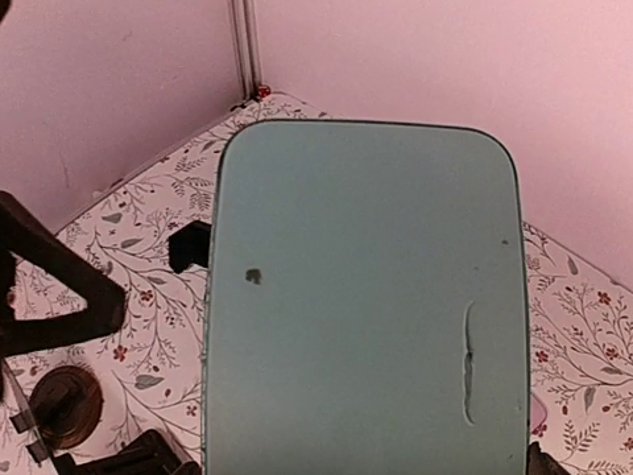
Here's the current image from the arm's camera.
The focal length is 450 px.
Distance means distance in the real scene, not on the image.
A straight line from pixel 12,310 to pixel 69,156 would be 539 millimetres long.
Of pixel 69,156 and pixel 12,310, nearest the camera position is pixel 12,310.
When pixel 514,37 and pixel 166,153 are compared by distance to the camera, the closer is pixel 514,37.
